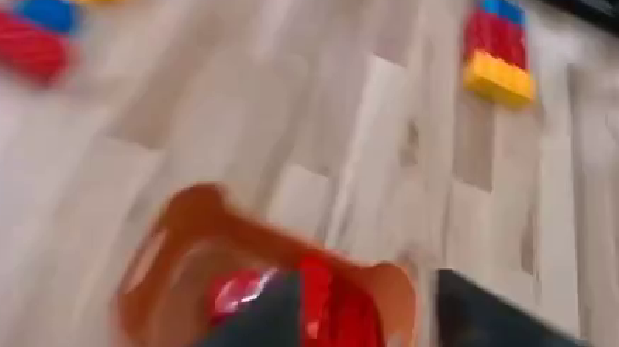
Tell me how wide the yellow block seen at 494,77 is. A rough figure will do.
Around 4 cm
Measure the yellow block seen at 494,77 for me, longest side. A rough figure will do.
Around 7 cm
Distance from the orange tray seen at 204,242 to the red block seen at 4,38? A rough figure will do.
Around 19 cm
